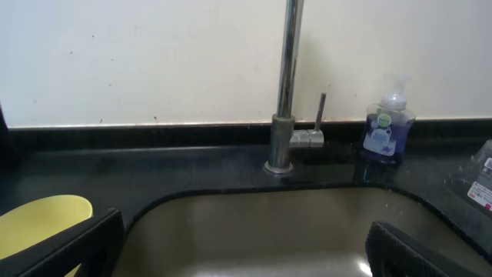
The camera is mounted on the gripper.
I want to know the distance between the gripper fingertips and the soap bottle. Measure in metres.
0.442
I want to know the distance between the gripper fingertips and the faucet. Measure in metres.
0.317
